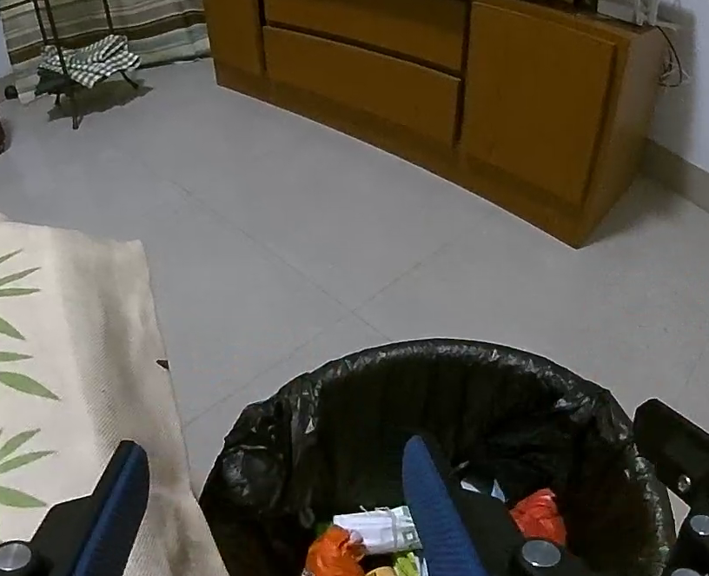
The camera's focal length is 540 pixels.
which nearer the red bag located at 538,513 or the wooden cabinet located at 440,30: red bag
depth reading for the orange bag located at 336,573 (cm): 27.0
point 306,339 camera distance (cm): 95.3
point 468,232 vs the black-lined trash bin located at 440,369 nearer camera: black-lined trash bin located at 440,369
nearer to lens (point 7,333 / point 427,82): point 7,333
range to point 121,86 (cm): 187.3
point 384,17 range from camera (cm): 114.7
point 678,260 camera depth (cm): 114.0
